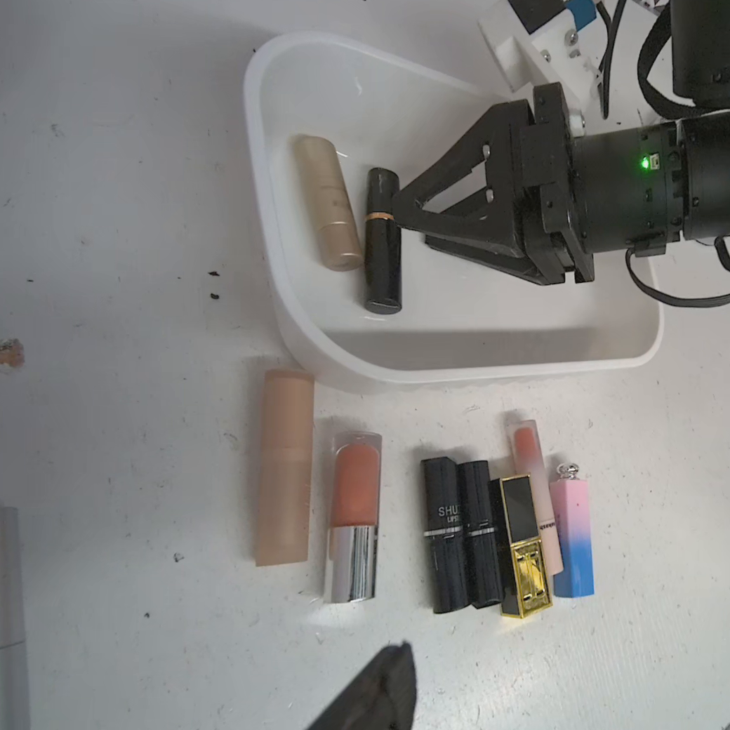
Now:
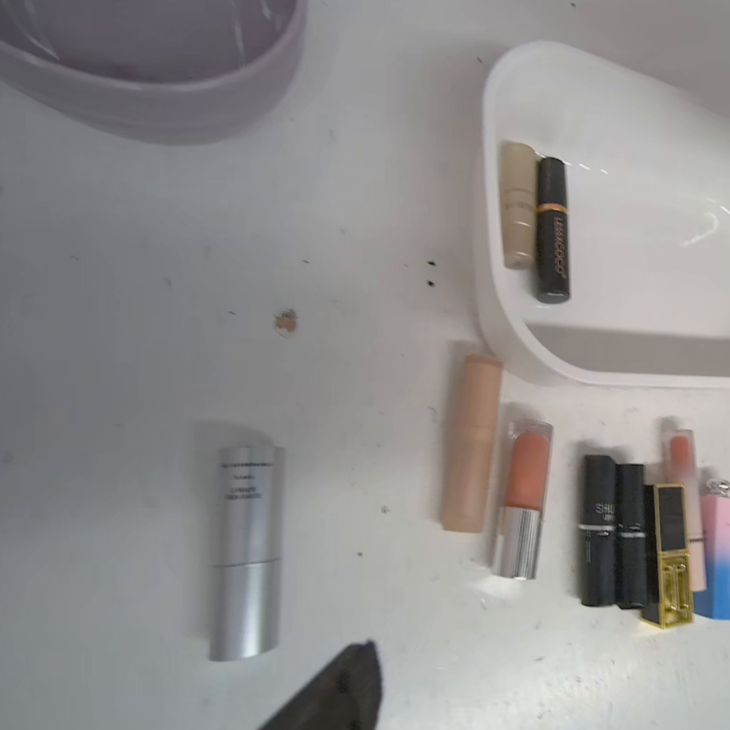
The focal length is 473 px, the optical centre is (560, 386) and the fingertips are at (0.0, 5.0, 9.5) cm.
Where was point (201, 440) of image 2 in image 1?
out of view
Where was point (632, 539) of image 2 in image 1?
[482, 536]
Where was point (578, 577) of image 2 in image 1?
[428, 586]
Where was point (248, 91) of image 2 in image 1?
out of view
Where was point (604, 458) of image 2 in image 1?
[443, 460]
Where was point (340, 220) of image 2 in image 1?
[78, 229]
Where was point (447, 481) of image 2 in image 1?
[257, 513]
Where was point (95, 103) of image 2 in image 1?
out of view
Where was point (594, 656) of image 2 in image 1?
[455, 663]
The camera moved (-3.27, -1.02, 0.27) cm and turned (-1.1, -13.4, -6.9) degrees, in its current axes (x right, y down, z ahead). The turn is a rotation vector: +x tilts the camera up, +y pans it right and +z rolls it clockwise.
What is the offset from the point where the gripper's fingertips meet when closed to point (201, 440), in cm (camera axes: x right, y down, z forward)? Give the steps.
Match in image 1: out of view, so can't triangulate
Depth ≈ 20.4 cm
Right of the camera ≈ -15.7 cm
Down from the camera ≈ 2.2 cm
Offset = (right, down, depth) - fingertips = (-15.7, 2.2, 20.4) - (0.0, 5.0, 9.5) = (-15.7, -2.8, 10.9) cm
Between the fingers? no
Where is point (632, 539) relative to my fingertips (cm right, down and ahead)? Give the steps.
Match in image 1: (482, 536)
Lens distortion: small
With the camera's turn undone = (482, 536) rotated by (1.1, 13.4, 6.9) degrees = (577, 520)
Disparity in x = 577 - 632 = -55 px
Pixels from centre = 577 - 560 = 17 px
Depth = (focal length * move right - pixels from centre * move ahead) / disparity = (473 * (-3.27) - 17 * 0.27) / (-55) = (-1546.71 - 4.59) / (-55) = -1551.3 / (-55) = 28.2 cm
Right of the camera ≈ 4.3 cm
Down from the camera ≈ 8.5 cm
Offset = (right, down, depth) - fingertips = (4.3, 8.5, 28.2) - (0.0, 5.0, 9.5) = (4.3, 3.5, 18.7) cm
Between the fingers? no
